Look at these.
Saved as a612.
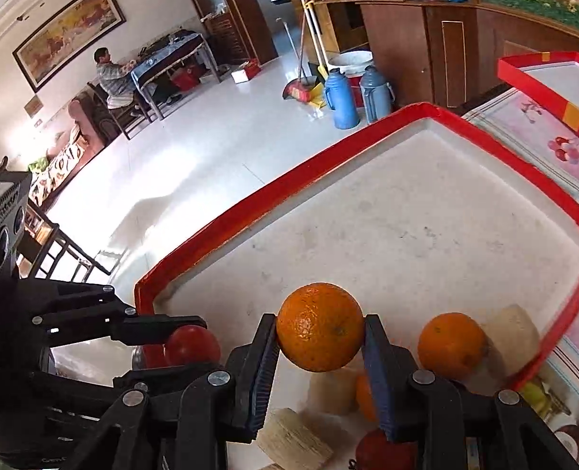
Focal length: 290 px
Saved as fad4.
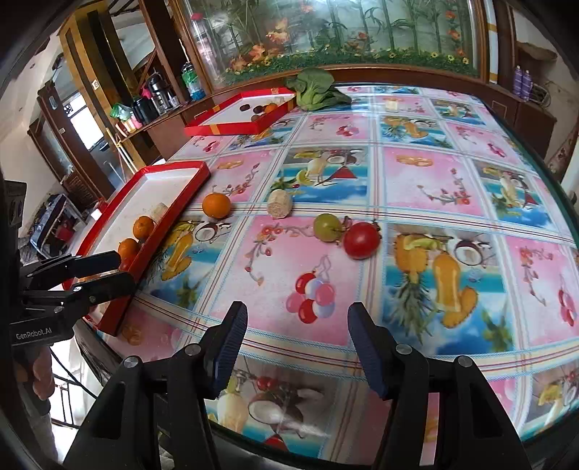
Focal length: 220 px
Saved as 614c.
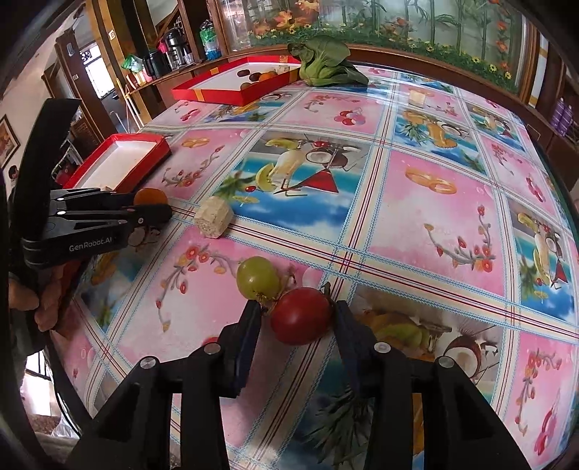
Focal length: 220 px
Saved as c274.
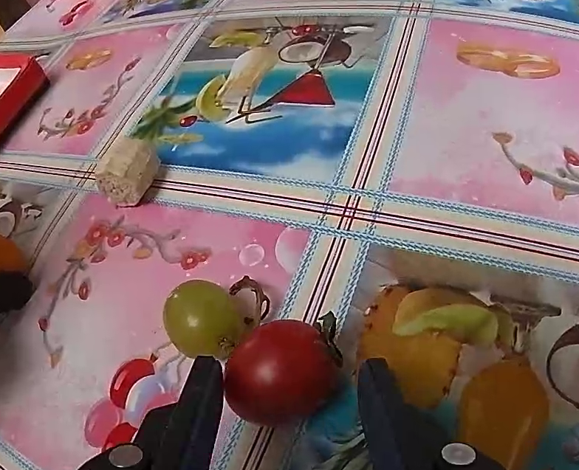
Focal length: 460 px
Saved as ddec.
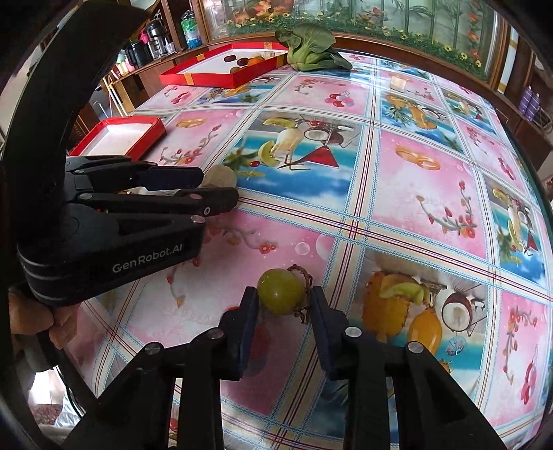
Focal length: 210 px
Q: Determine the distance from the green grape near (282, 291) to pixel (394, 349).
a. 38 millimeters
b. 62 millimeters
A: b
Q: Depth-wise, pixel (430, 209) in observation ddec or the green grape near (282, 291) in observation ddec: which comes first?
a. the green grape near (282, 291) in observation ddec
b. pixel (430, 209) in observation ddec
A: a
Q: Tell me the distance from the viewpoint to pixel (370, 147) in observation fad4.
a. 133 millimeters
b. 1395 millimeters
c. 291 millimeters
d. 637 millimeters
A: c
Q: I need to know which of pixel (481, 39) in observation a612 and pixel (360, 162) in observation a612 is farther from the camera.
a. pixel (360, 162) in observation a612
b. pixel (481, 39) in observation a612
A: b
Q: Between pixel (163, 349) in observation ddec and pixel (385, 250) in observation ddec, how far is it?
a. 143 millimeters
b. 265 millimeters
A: a
